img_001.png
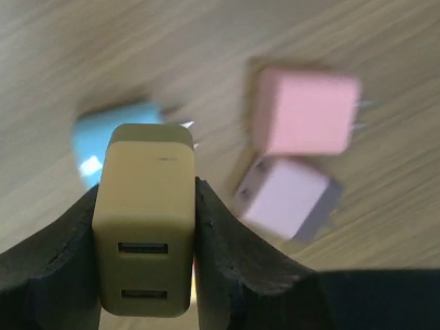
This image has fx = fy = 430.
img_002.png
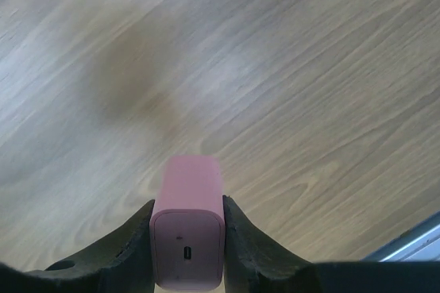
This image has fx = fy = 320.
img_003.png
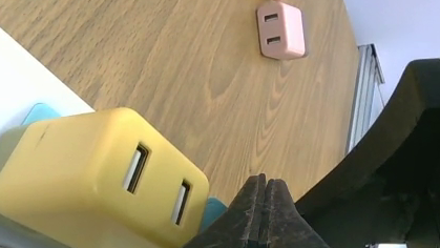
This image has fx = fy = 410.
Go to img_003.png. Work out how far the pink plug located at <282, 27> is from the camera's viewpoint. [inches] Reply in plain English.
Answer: Looks like 12.7 inches.
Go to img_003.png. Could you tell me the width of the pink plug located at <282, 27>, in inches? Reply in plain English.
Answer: My estimate is 1.5 inches.
